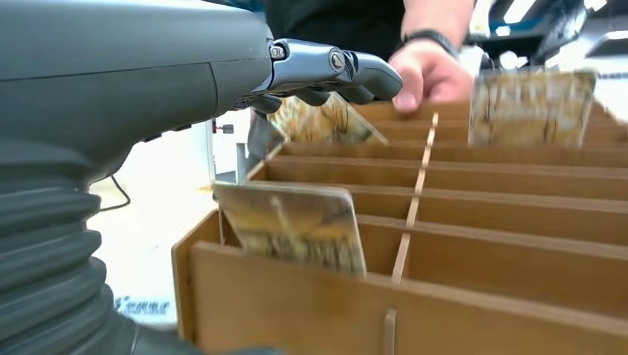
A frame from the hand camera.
<question>How far is pixel <527, 141> from where the picture was taken?</question>
<answer>14.4 centimetres</answer>
<question>How far is pixel <572, 163> from where the picture was taken?</question>
<answer>13.6 centimetres</answer>
<question>How far is pixel <575, 78> from where the picture was taken?</question>
<answer>13.2 centimetres</answer>
<question>How far is pixel <555, 150> from where the picture was taken?</question>
<answer>13.8 centimetres</answer>
<question>How far is pixel <469, 153> from where the picture was taken?</question>
<answer>14.8 centimetres</answer>
<question>How far is pixel <517, 87> from where the picture was taken?</question>
<answer>13.8 centimetres</answer>
<question>Estimate how far pixel <572, 163> lies from pixel <469, 153> in the physical scene.</question>
<answer>4.1 centimetres</answer>
